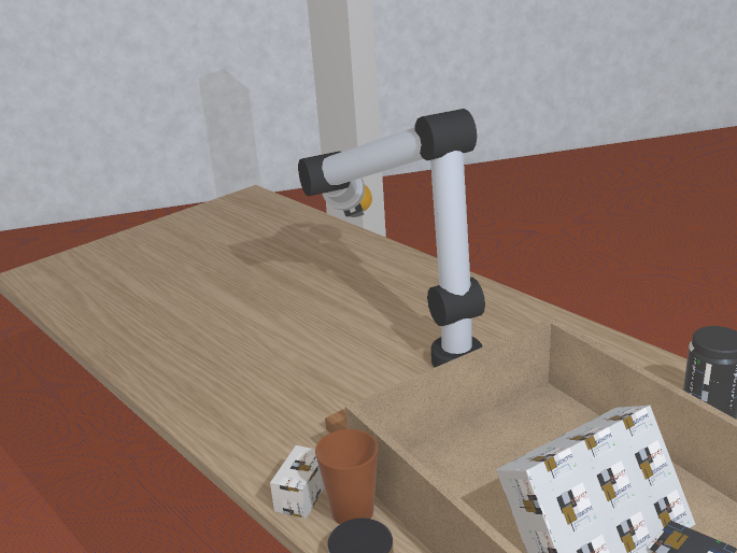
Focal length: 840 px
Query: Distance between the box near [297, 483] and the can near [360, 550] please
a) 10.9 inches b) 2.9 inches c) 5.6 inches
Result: c
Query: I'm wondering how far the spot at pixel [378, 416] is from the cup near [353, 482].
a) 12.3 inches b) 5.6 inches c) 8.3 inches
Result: b
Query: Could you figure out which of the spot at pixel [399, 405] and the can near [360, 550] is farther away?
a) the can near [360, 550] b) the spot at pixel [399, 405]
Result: b
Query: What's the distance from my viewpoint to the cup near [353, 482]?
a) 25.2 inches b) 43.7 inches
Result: b
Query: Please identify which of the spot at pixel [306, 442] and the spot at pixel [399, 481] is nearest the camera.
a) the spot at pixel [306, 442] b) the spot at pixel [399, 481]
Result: b
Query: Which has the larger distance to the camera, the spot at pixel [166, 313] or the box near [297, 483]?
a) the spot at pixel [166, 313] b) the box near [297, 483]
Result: a
